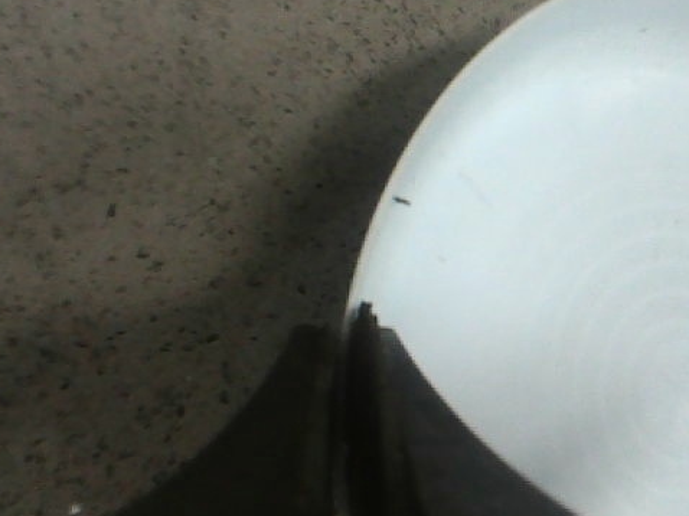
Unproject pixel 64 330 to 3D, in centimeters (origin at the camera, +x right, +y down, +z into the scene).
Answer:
(-6.6, 1.7, 16.8)

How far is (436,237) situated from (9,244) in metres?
0.101

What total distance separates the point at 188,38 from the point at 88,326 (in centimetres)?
8.2

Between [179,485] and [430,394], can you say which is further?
[430,394]

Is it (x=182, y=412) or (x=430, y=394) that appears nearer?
(x=430, y=394)

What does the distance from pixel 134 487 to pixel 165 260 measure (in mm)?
53

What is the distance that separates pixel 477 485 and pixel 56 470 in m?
0.119

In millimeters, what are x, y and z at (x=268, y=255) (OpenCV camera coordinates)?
(-20, -1, 185)

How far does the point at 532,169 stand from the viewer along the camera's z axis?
166mm

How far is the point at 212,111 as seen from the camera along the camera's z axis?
189 millimetres

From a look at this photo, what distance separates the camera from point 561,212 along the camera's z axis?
0.170 meters

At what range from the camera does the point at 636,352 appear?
175mm

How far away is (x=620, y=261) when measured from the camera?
17.5cm

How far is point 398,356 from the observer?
109mm

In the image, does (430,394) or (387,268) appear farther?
(387,268)

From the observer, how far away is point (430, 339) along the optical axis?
0.155 meters

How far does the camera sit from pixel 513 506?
0.232 feet

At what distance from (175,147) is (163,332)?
0.158 feet

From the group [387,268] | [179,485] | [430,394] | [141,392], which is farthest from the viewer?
[141,392]

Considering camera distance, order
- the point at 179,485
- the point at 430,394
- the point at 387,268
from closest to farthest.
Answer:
the point at 179,485 < the point at 430,394 < the point at 387,268

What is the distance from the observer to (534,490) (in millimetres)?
74

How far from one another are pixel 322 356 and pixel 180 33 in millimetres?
119

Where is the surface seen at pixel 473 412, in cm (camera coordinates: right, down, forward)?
(2.9, 3.4, 16.0)
